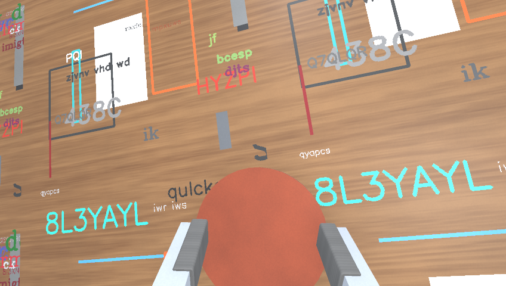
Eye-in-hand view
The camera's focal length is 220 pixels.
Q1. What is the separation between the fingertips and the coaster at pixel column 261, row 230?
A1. 0.015 m

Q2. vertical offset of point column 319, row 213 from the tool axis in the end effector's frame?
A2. Up by 0.006 m

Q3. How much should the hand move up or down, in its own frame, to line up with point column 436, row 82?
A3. Up by 0.084 m

